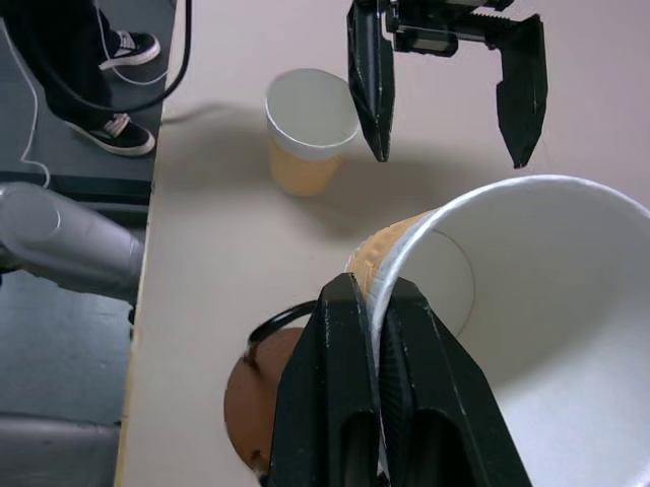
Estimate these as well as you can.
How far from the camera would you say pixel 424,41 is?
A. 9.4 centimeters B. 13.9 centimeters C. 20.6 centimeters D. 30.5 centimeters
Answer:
C.
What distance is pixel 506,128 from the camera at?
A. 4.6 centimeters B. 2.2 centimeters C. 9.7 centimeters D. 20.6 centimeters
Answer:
D.
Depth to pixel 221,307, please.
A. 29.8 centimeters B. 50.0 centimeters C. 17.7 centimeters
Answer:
A.
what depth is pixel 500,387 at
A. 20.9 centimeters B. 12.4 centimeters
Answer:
B.
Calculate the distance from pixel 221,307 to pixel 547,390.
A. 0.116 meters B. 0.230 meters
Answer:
B.
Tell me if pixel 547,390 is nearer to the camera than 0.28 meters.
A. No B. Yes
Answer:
B.
